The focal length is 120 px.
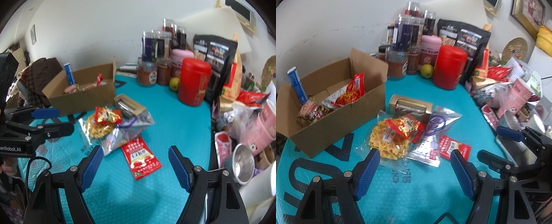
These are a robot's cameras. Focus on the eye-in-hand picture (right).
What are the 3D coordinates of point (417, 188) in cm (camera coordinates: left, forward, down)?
(-0.7, 18.1, 13.9)

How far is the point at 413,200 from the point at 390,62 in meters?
0.385

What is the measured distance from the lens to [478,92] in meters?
0.394

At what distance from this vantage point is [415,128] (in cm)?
22.3

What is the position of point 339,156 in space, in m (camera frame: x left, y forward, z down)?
(0.155, 0.194, 0.090)

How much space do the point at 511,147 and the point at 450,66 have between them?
1.030 feet

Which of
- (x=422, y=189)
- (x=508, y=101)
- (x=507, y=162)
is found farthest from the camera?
(x=508, y=101)

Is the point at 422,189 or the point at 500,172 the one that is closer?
the point at 500,172

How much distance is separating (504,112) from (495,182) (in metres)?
0.333

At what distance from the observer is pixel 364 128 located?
0.256 meters

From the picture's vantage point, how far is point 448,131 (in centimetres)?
28.6

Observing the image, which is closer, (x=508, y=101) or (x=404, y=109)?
(x=404, y=109)

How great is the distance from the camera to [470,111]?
1.156ft

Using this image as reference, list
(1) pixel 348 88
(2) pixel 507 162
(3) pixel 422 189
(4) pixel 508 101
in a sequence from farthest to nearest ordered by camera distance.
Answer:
(4) pixel 508 101, (1) pixel 348 88, (3) pixel 422 189, (2) pixel 507 162

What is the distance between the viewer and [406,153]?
8.85 inches

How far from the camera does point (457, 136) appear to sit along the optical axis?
0.279 meters

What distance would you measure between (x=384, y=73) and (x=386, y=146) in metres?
0.154

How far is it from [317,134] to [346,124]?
0.066 m

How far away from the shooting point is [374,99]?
9.51 inches

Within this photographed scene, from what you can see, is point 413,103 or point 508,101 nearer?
point 413,103

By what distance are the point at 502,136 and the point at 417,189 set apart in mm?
183

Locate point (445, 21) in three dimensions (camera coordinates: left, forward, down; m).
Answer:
(-0.134, 0.384, -0.389)

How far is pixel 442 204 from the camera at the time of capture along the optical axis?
0.162 meters
